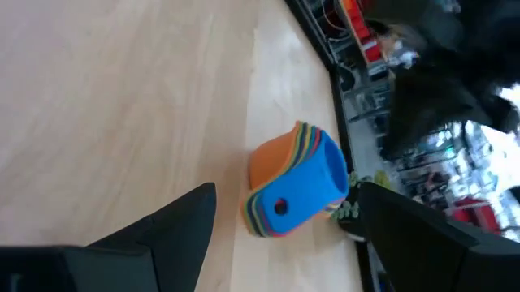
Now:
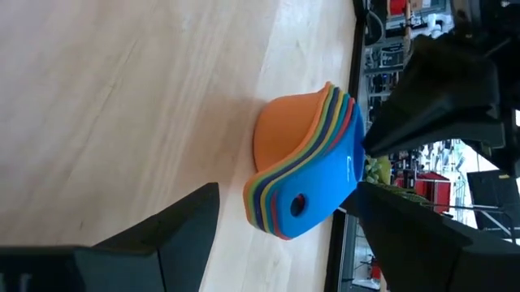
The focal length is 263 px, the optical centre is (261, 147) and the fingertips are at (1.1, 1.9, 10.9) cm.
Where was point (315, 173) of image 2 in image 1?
[290, 181]
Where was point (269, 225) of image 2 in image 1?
[263, 227]
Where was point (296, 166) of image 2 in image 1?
[275, 179]
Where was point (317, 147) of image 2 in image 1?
[294, 165]
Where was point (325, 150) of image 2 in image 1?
[298, 164]
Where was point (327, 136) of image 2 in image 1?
[301, 157]
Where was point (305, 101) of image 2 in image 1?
[283, 139]
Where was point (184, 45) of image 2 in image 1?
[180, 118]
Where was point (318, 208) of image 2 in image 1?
[301, 208]
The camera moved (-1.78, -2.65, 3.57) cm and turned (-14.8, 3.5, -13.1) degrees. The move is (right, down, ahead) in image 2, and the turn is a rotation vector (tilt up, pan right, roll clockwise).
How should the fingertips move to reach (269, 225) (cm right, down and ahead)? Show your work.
In image 1: (263, 227)
Lens distortion: small
Corrected for the turn = (263, 227) rotated by (14.8, -3.5, 13.1) degrees = (237, 154)
Shift in y = 154 - 225 = -71 px
Pixels from centre = 154 - 147 = 7 px
Depth = (focal length * move down - pixels from centre * move ahead) / shift = (263 * (-2.65) - 7 * 3.57) / (-71) = (-696.95 - 24.99) / (-71) = -721.94 / (-71) = 10.2 cm
Right of the camera = (x - centre x) * depth / focal length = (269 - 261) * 10.2 / 263 = 0.3 cm
Down from the camera = (y - centre y) * depth / focal length = (225 - 147) * 10.2 / 263 = 3.0 cm
From the fingertips = (right, down, depth) - fingertips = (0.3, 3.0, 10.2) - (1.1, 1.9, 10.9) = (-0.8, 1.1, -0.7) cm
Between the fingers? yes
